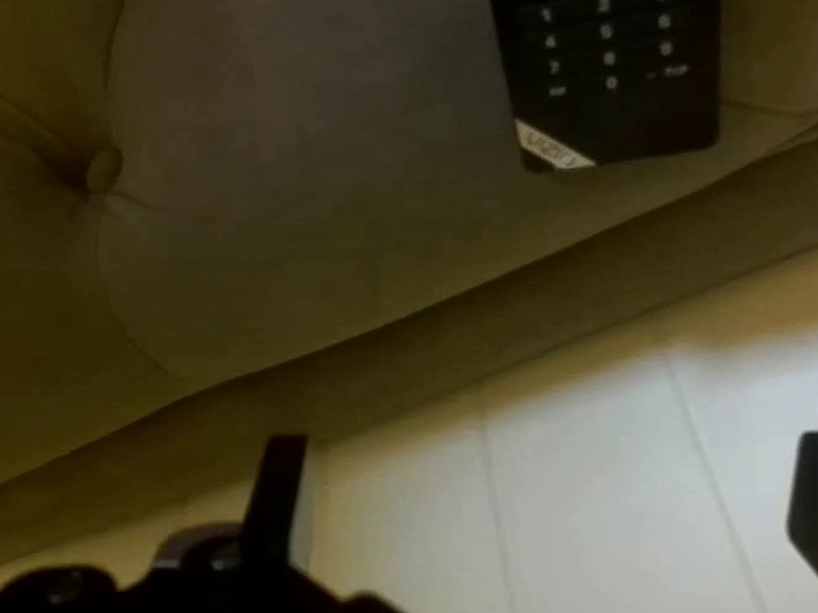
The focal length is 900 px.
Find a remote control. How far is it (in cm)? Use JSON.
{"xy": [612, 39], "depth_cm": 22.7}
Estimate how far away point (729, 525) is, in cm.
31.8
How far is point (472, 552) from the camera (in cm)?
35.9
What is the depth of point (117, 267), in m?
0.322
